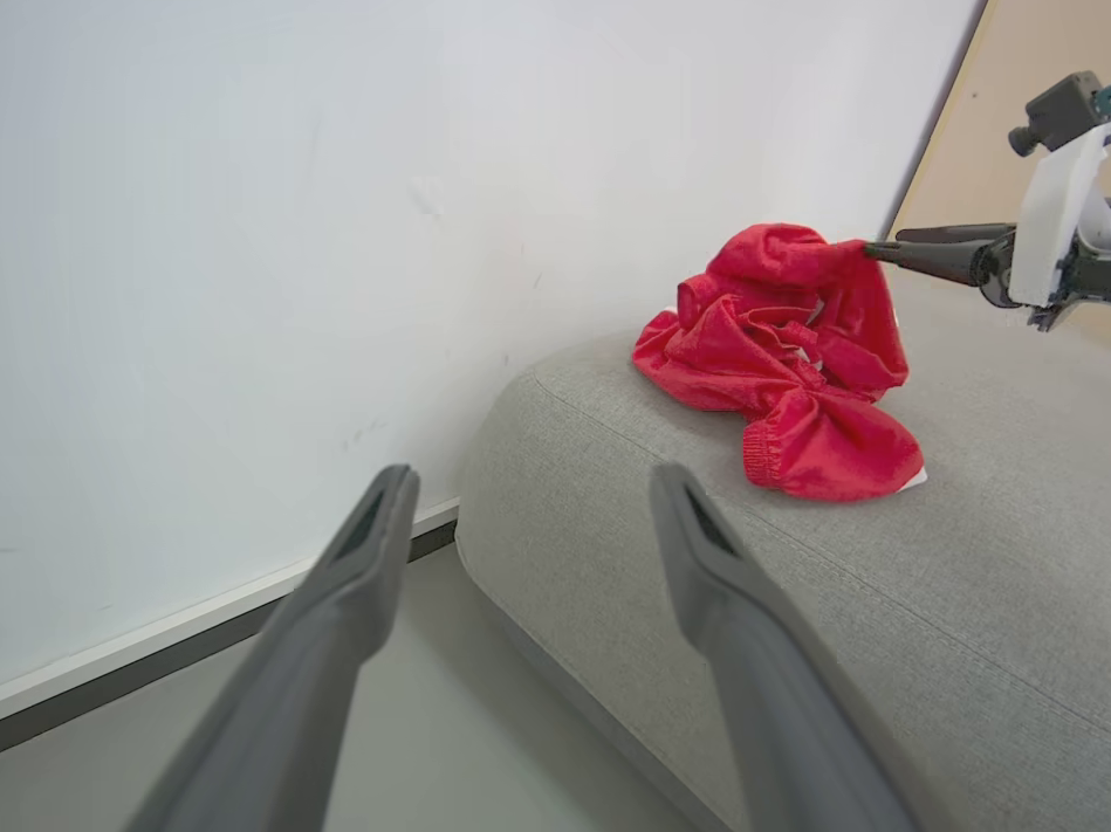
Query: Which direction, left or right, would you tug the clothing to get it nearer the middle of the image?
Result: Left
Query: Which side of the image, left or right, is farther from the clothing?
Result: Left
